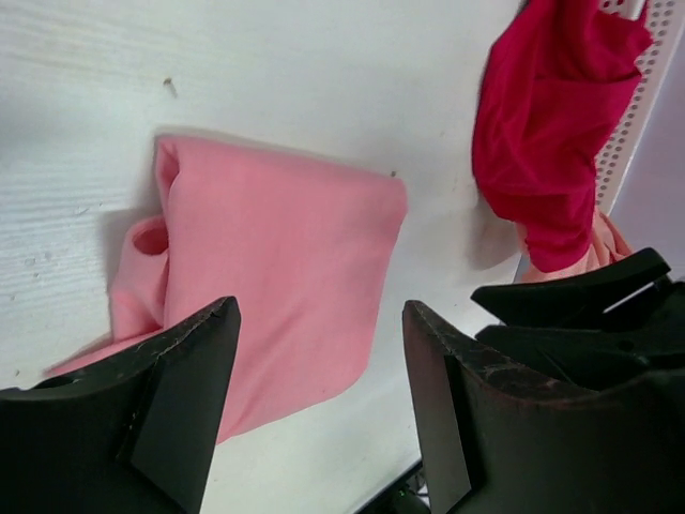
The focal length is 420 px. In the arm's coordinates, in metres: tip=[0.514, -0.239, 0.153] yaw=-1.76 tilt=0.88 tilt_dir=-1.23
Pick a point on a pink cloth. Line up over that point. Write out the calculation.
Pink cloth: pixel (289, 235)
Where the gripper would land: (173, 224)
Gap right in the image ≈ 0.075 m
Gap up in the image ≈ -0.030 m
Image right, in the arm's axes = (cos(yaw), sin(yaw)) = (cos(-1.76), sin(-1.76)) = (-0.188, -0.982)
Image up, in the arm's axes = (-sin(yaw), cos(yaw)) = (0.982, -0.188)
Move = gap right * image right + gap up * image up = 0.075 * (-0.188, -0.982) + (-0.030) * (0.982, -0.188) = (-0.044, -0.068) m
Target = tip + move = (0.514, -0.239) + (-0.044, -0.068) = (0.470, -0.307) m
Length of the move = sqrt((-0.044)^2 + (-0.068)^2) = 0.081 m
Lined up before the move (within 0.02 m)? 0.081 >= 0.02, so no
